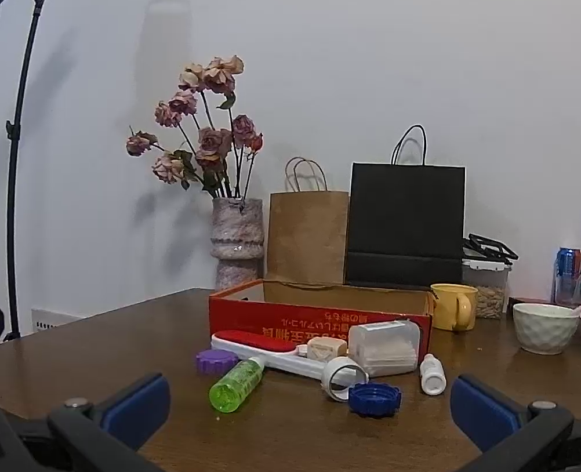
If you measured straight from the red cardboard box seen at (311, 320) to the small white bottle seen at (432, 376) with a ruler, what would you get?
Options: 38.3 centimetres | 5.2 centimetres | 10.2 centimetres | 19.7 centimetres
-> 19.7 centimetres
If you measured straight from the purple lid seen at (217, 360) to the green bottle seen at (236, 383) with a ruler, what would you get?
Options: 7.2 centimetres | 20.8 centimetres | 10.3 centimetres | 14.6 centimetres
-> 10.3 centimetres
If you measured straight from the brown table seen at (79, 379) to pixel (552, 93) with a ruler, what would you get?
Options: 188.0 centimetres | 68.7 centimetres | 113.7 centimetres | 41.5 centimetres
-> 113.7 centimetres
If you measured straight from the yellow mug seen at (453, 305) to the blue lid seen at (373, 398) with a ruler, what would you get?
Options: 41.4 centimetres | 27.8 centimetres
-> 41.4 centimetres
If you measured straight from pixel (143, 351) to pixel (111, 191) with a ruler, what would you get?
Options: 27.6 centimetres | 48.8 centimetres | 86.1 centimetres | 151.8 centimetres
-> 86.1 centimetres
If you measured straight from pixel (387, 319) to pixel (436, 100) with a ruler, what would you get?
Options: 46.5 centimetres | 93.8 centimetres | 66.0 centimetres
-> 66.0 centimetres
